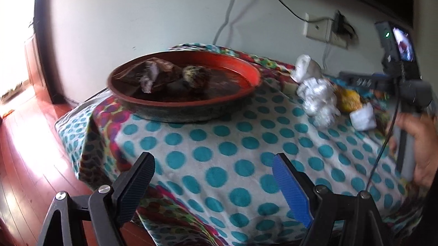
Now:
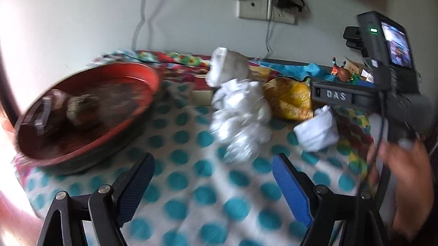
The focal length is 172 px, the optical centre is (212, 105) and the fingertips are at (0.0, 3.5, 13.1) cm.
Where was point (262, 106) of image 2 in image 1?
[332, 97]
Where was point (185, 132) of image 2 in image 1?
[283, 107]
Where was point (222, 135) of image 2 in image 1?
[312, 109]
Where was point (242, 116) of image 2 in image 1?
[322, 100]
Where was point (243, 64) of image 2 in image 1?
[318, 70]
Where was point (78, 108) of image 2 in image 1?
[194, 74]
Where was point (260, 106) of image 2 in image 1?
[331, 96]
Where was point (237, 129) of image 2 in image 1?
[320, 107]
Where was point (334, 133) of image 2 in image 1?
[374, 120]
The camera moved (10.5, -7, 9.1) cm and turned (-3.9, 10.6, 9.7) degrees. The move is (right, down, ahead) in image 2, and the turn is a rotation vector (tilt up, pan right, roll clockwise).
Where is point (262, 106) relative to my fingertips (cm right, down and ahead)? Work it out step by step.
In image 1: (332, 97)
Lens distortion: too large to triangulate
Estimated depth ≈ 20.8 cm
Right of the camera ≈ 6.3 cm
Down from the camera ≈ 0.1 cm
Offset = (right, down, depth) − fingertips = (6.3, 0.1, 20.8) − (0.0, 3.5, 13.1) = (6.3, -3.4, 7.7) cm
Between the fingers? no
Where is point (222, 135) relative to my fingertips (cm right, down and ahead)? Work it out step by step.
In image 1: (312, 109)
Lens distortion: large, but it mostly cancels out here
Without the rotation = (312, 109) rotated by (3.9, -10.6, -9.7) degrees = (272, 84)
Disparity in y = 84 − 135 = -51 px
Pixels from centre = 84 − 105 = -21 px
Depth = (focal length × move down − pixels from centre × move ahead) / disparity = (172 × (-7) − (-21) × 9.1) / (-51) = (-1204 − (-191.1)) / (-51) = -1012.9 / (-51) = 19.9 cm
Right of the camera = (x − centre x) × depth / focal length = (222 − 212) × 19.9 / 172 = 1.2 cm
Down from the camera = (y − centre y) × depth / focal length = (135 − 105) × 19.9 / 172 = 3.5 cm
Offset = (right, down, depth) − fingertips = (1.2, 3.5, 19.9) − (0.0, 3.5, 13.1) = (1.2, 0.0, 6.8) cm
Between the fingers? no
